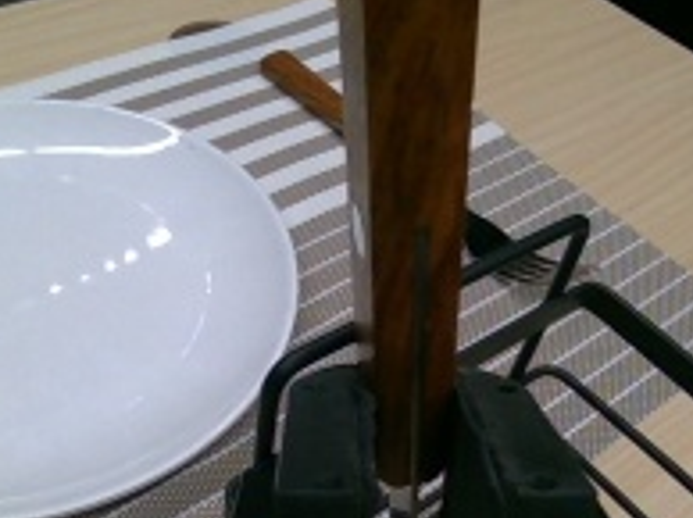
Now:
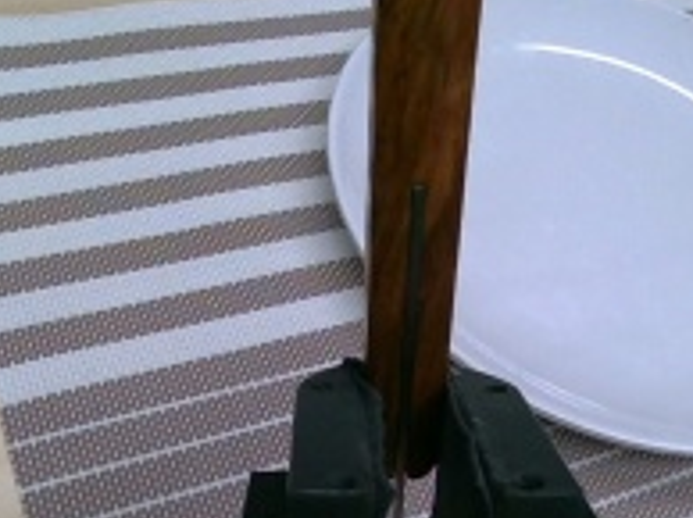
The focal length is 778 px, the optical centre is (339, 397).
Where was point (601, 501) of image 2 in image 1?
out of view
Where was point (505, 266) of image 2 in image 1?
out of view
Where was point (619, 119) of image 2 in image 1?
[40, 215]
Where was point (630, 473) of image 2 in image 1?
out of view
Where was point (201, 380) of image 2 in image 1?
out of view
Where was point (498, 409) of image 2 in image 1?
on the gripper
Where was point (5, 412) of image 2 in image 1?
out of view
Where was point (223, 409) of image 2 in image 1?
out of view
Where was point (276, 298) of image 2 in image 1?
out of view
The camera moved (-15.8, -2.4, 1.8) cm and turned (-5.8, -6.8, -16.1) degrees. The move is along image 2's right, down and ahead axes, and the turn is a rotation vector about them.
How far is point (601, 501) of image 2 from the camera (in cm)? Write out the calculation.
Match in image 1: out of view, so can't triangulate
Depth ≈ 21.9 cm
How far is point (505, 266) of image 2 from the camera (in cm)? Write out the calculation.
Match in image 1: out of view, so can't triangulate
Depth ≈ 24.7 cm
